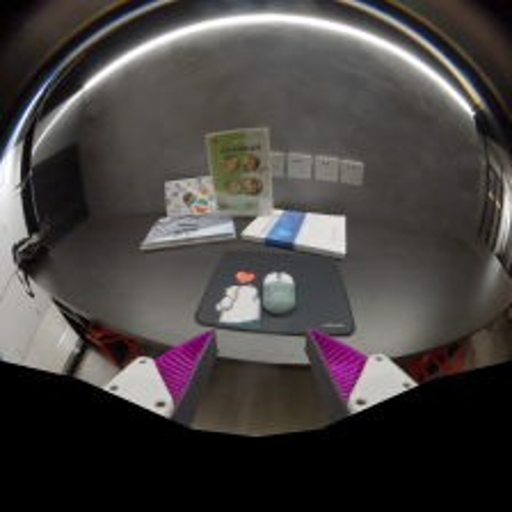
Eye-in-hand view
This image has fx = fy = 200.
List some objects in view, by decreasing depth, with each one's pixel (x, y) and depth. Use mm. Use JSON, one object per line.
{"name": "white illustrated card", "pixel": [184, 195], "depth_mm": 730}
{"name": "white wall socket", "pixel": [275, 158], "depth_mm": 661}
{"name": "white wall socket", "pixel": [300, 165], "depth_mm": 660}
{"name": "white wall socket", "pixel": [325, 168], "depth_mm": 649}
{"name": "gray magazine", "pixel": [204, 227], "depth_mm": 642}
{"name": "white wall socket", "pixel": [353, 172], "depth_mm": 640}
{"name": "green menu sign", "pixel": [241, 170], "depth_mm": 631}
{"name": "white book with blue band", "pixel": [323, 234], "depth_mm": 569}
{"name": "black mouse pad", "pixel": [232, 300], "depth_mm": 379}
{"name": "green computer mouse", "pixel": [280, 296], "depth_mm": 357}

